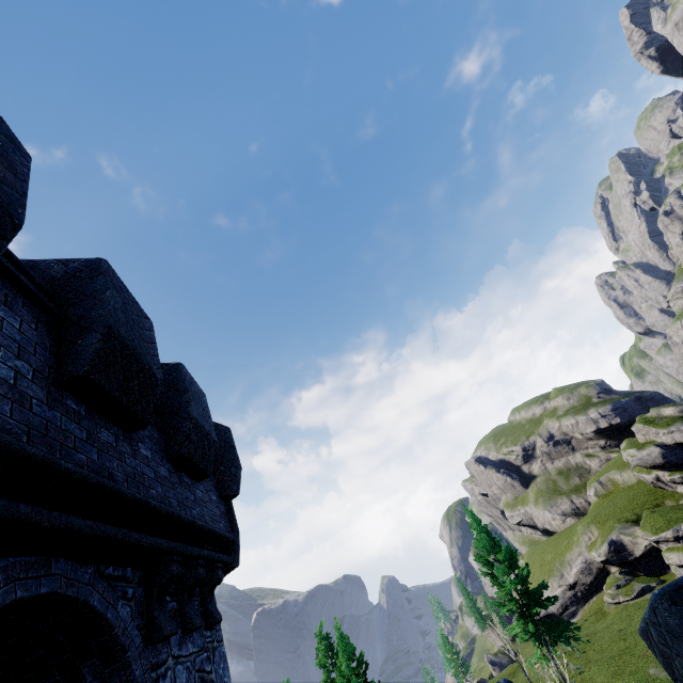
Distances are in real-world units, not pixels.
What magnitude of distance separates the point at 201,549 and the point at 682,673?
605cm

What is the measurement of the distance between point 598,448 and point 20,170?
280 feet

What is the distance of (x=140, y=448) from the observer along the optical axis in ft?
15.0

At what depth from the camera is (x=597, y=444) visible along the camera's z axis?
66.6 metres

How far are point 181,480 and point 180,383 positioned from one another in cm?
163

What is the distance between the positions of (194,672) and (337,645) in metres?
37.6

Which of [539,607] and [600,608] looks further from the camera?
[600,608]

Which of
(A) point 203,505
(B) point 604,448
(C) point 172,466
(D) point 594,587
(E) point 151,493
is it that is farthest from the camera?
(B) point 604,448

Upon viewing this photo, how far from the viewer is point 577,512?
61594 millimetres

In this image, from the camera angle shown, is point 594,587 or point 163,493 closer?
point 163,493

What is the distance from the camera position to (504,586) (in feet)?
91.2

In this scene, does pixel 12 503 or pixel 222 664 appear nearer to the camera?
pixel 12 503

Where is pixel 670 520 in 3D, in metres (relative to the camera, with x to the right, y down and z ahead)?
(37.21, 20.20, 38.59)

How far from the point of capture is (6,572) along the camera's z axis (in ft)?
8.37

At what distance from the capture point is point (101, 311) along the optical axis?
3.79m

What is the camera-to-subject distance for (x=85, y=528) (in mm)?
3047

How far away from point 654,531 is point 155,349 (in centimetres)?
5583

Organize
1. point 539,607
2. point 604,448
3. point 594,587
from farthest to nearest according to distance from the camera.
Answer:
point 604,448
point 594,587
point 539,607

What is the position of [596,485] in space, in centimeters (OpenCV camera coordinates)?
(4209, 2373, 5647)

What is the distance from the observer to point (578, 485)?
64375mm

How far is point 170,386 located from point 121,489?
267 centimetres

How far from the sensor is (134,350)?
13.7ft

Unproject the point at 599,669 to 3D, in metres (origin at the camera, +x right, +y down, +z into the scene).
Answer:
(23.71, 30.19, 31.42)
